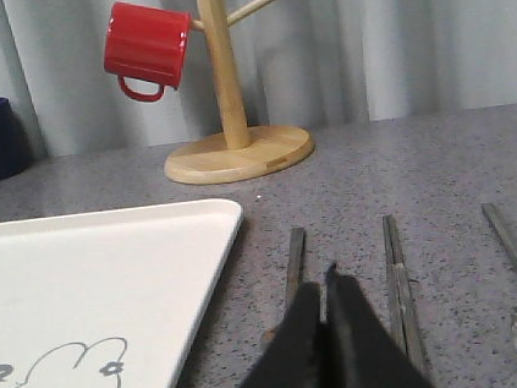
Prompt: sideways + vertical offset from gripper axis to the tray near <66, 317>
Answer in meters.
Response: left 0.151 m, down 0.140 m

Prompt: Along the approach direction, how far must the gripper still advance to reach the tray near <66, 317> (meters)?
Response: 0.202 m

